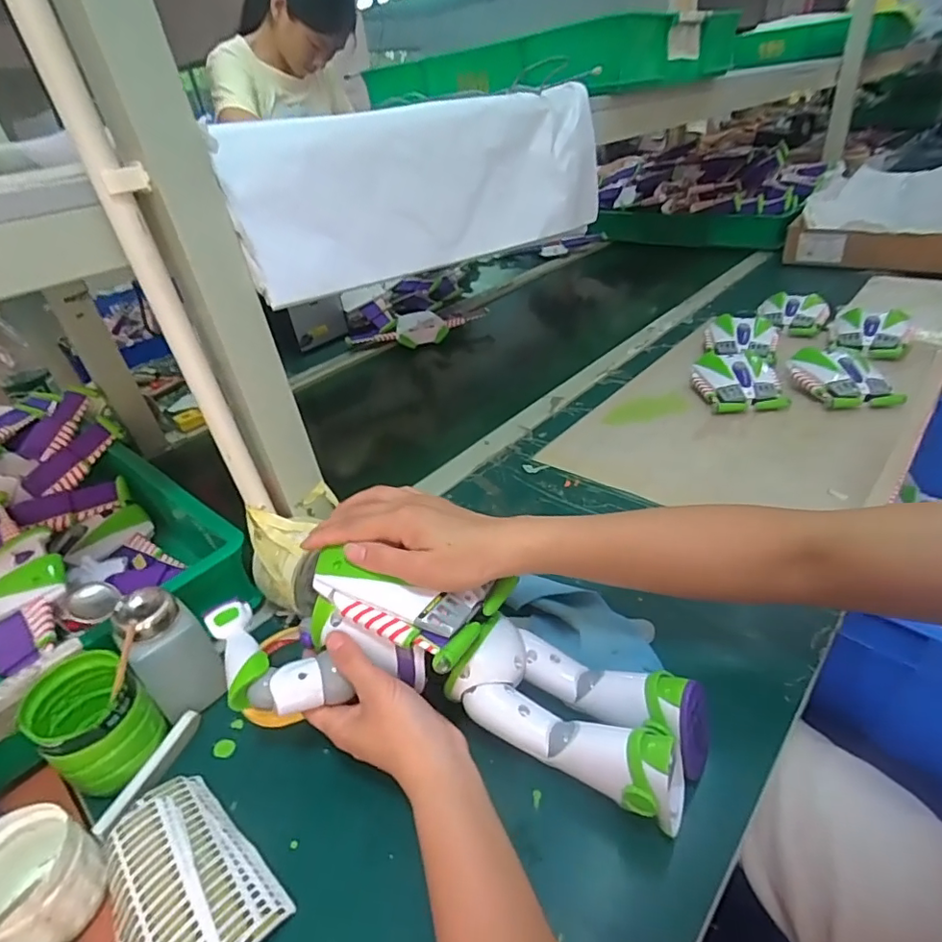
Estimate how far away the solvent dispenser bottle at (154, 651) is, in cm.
42.0
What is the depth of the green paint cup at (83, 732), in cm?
38.3
